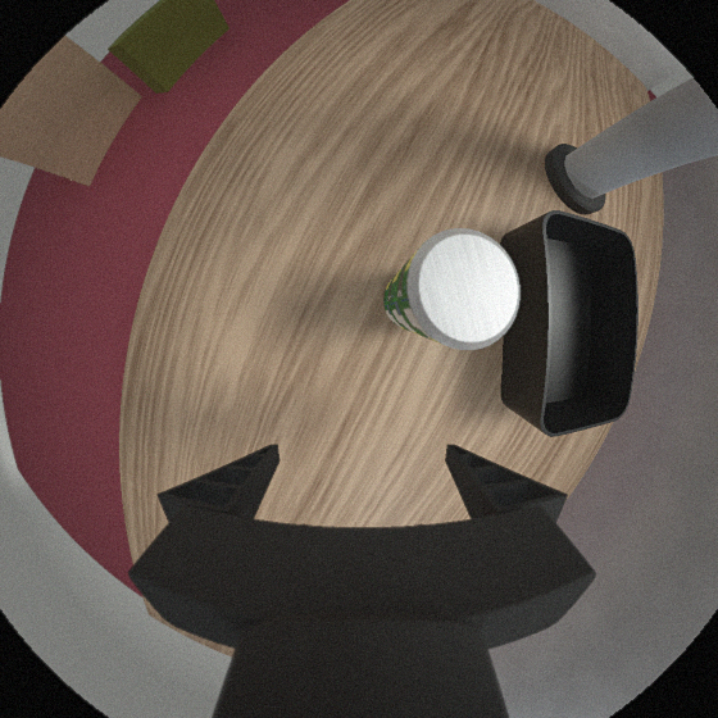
[INFO] the can @ 455,290 vs the bin @ 577,323 nearer camera: The can.
[INFO] dist pixel 131,233 to the can @ 455,290: 185.2 centimeters.
[INFO] pixel 464,103 z distance from camera: 19.2 centimeters.
[INFO] greater camera distance (pixel 596,419, pixel 582,363): Pixel 582,363.
[INFO] which nearer pixel 131,233 or pixel 183,221: Pixel 183,221.
